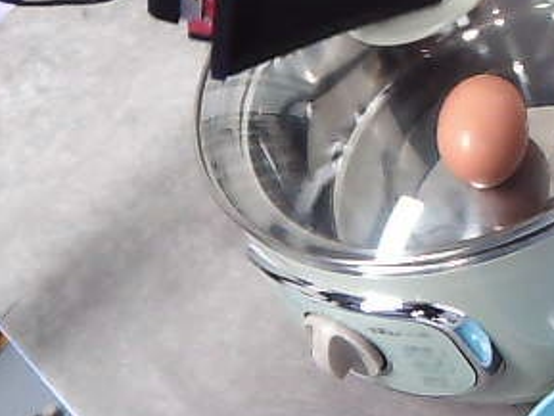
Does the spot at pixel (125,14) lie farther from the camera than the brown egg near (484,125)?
Yep
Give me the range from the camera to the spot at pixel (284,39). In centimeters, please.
31.5 centimeters
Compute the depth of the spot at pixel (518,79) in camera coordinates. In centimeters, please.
44.2 centimeters
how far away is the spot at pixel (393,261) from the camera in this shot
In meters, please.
0.309 meters
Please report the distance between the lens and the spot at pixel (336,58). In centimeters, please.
43.2 centimeters
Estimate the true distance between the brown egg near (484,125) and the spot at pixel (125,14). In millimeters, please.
474 millimeters
